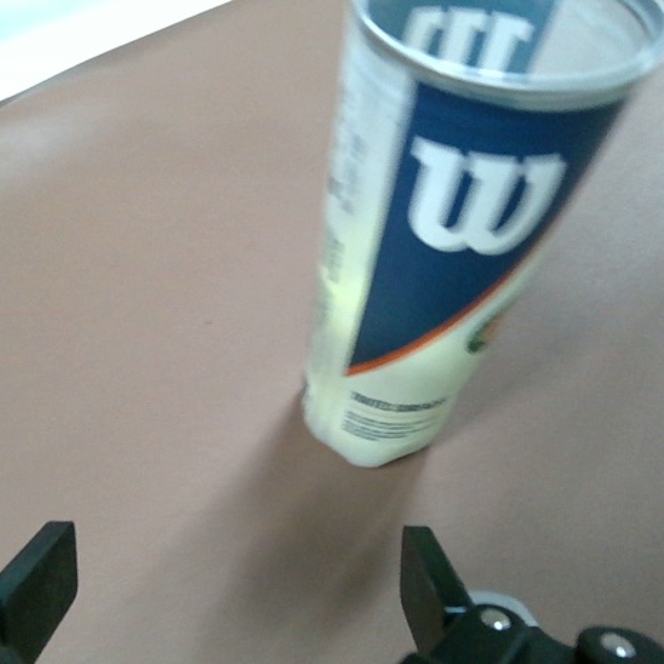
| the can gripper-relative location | 5 centimeters right / 12 centimeters up / 3 centimeters back |
